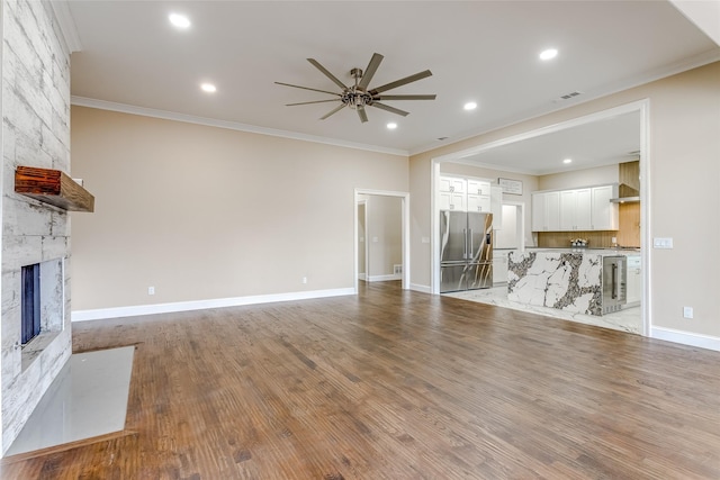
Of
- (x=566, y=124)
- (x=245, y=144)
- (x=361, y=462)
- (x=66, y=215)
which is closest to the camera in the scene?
(x=361, y=462)

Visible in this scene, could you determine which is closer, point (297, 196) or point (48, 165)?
point (48, 165)

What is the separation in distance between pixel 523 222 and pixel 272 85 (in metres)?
7.71

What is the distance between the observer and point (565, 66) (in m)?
3.75

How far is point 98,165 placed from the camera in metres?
4.78

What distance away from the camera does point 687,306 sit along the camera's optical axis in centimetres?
366

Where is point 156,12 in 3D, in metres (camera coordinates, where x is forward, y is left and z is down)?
(2.90, 1.76, -1.97)

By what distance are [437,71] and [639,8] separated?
181 centimetres

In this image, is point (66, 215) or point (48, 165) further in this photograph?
point (66, 215)

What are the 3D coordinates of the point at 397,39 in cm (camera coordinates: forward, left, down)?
(329, -37, -197)

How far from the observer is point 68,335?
130 inches

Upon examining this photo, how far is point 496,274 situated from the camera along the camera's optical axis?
8.19 m

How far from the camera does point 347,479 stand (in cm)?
164

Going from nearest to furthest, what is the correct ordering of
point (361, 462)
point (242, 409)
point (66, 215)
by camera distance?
point (361, 462)
point (242, 409)
point (66, 215)

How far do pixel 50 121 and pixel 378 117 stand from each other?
3.99 metres

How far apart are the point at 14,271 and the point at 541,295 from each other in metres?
6.43

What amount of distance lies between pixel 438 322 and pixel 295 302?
8.55 feet

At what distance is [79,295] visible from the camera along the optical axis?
15.3ft

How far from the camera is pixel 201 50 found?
11.3 feet

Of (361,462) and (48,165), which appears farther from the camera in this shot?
(48,165)

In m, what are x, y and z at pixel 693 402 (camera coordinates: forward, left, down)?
(2.41, -2.40, 1.17)

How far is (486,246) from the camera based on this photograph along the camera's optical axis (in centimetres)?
782

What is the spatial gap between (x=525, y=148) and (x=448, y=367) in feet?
18.0
